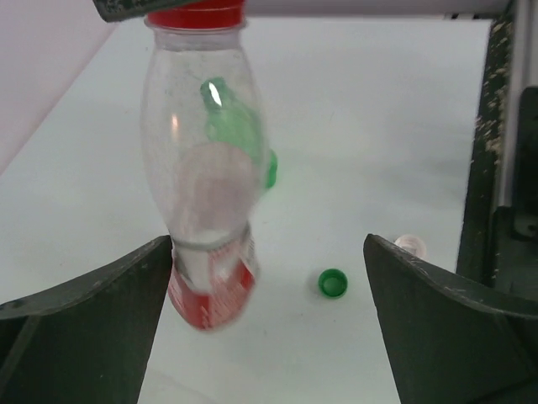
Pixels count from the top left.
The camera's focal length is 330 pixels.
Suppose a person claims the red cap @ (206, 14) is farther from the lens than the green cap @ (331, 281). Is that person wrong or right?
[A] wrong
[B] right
[A]
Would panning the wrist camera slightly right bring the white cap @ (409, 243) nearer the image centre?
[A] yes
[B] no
[A]
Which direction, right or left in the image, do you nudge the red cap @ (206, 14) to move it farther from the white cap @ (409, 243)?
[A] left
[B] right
[A]
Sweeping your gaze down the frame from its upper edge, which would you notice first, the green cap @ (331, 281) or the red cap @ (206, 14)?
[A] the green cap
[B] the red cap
[B]
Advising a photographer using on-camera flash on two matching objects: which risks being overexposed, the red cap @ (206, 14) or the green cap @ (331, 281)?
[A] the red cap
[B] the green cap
[A]
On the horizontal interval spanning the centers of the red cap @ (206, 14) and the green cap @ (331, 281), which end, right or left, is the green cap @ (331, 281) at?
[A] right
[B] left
[A]
